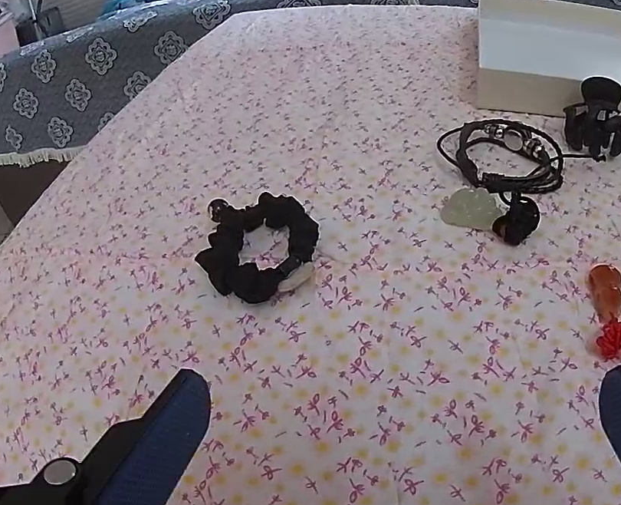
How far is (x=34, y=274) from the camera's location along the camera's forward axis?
0.887 ft

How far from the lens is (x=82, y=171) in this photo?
13.75 inches

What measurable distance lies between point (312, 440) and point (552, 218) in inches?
6.87

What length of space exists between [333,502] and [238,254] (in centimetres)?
13.5

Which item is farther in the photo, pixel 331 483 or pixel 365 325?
pixel 365 325

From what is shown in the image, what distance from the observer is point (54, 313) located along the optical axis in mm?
244

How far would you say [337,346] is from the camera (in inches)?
7.97

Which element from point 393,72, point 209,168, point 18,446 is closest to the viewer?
point 18,446

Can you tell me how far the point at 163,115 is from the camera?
391mm

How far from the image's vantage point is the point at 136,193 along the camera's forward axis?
313 millimetres

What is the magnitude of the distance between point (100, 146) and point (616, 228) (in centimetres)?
39.0

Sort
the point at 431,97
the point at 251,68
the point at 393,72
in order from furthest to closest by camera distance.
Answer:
1. the point at 251,68
2. the point at 393,72
3. the point at 431,97

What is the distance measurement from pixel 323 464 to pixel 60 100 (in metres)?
1.095

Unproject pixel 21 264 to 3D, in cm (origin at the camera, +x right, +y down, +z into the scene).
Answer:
(-19.9, 0.9, 28.0)

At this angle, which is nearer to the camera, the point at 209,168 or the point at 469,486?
the point at 469,486

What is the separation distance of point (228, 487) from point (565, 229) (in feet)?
0.687

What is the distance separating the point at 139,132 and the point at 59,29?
10.327 feet

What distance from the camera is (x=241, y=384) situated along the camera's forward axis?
0.197 metres

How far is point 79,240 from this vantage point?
0.283 meters

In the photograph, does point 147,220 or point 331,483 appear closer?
point 331,483

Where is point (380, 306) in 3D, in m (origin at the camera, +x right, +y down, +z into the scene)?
(0.032, 0.025, 0.214)

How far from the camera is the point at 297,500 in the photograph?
156 mm

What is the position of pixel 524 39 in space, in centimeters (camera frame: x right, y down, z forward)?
(21.4, -22.3, 41.8)
